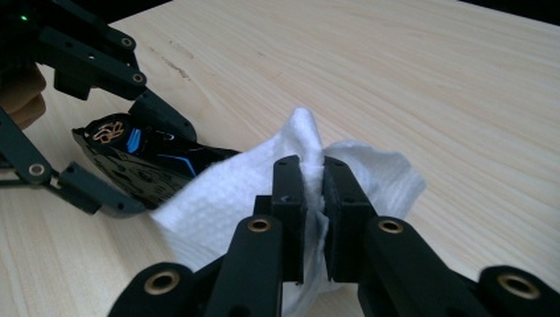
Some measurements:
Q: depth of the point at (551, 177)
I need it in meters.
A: Maybe 0.190 meters.
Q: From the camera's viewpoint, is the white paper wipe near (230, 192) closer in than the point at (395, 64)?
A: yes
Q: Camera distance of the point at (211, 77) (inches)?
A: I'd say 11.6 inches.
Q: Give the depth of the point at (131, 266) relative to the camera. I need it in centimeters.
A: Depth: 17.3 centimeters.
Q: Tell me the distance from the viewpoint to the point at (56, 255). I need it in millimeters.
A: 180 millimeters or so.
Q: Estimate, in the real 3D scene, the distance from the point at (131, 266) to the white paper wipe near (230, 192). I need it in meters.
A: Somewhere around 0.110 meters.
